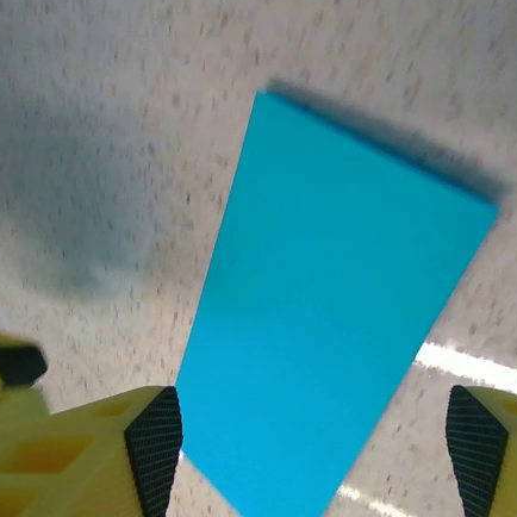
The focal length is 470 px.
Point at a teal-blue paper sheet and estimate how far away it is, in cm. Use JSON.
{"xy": [346, 245], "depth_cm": 17.4}
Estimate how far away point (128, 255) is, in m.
0.235
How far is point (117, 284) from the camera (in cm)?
24.4
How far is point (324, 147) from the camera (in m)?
0.170
